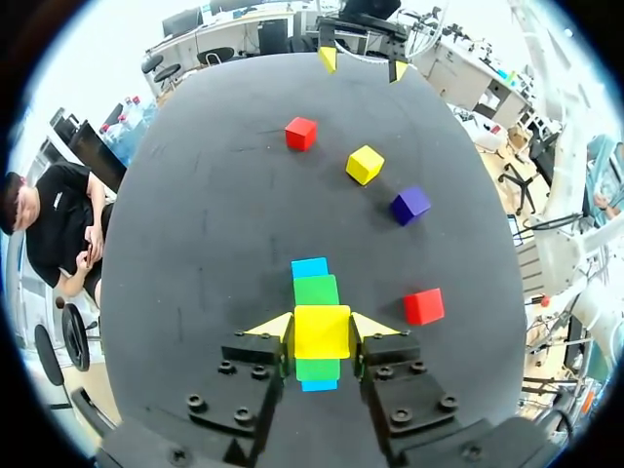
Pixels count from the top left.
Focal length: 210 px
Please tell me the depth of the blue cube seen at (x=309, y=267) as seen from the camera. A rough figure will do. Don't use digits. one hundred seventy-seven millimetres
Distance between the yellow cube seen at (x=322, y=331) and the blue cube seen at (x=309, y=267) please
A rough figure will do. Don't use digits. seventy-seven millimetres
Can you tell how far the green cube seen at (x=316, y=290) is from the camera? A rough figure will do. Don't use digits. one hundred forty-three millimetres
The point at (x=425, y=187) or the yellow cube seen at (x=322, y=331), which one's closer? the yellow cube seen at (x=322, y=331)
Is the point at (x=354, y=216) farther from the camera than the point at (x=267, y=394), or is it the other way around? the point at (x=354, y=216)
